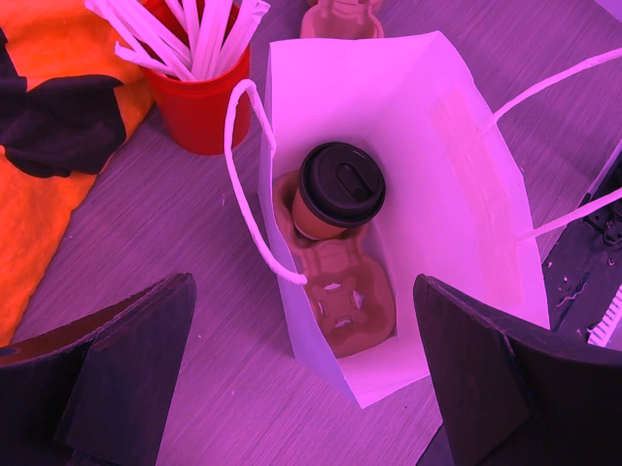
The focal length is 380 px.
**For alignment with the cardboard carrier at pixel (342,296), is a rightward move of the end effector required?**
Yes

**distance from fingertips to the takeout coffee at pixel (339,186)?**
0.217 meters in a straight line.

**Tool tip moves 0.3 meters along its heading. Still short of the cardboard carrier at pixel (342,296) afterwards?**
No

